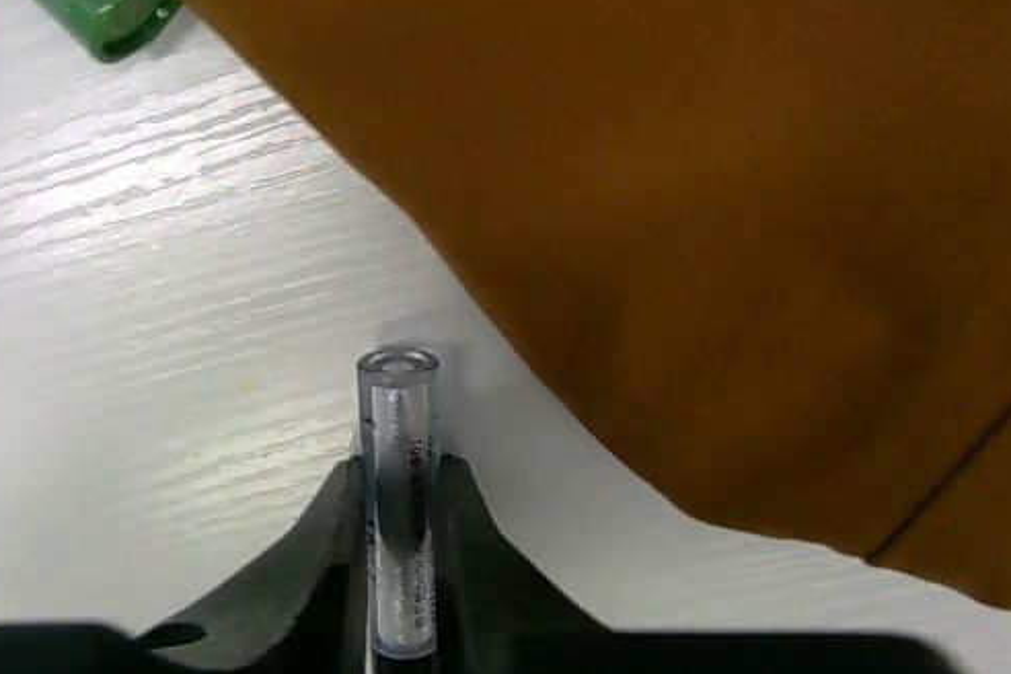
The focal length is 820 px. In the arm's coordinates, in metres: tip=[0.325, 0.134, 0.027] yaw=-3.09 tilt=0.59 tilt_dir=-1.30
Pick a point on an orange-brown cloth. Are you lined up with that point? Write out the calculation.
Orange-brown cloth: at (699, 144)
Where the gripper would land: (407, 480)
Gap right in the picture ≈ 0.045 m
Gap up in the picture ≈ 0.059 m
Picture right, in the arm's axes = (cos(yaw), sin(yaw)) = (cos(-3.09), sin(-3.09)) = (-0.999, -0.052)
Picture up, in the arm's axes = (-sin(yaw), cos(yaw)) = (0.052, -0.999)
Move = gap right × picture right + gap up × picture up = 0.045 × (-0.999, -0.052) + 0.059 × (0.052, -0.999) = (-0.042, -0.061) m
Target = tip + move = (0.325, 0.134) + (-0.042, -0.061) = (0.283, 0.073) m
Distance to move = √((-0.042)² + (-0.061)²) = 0.074 m
Lined up (within 0.02 m)? 0.074 ≥ 0.02, so no
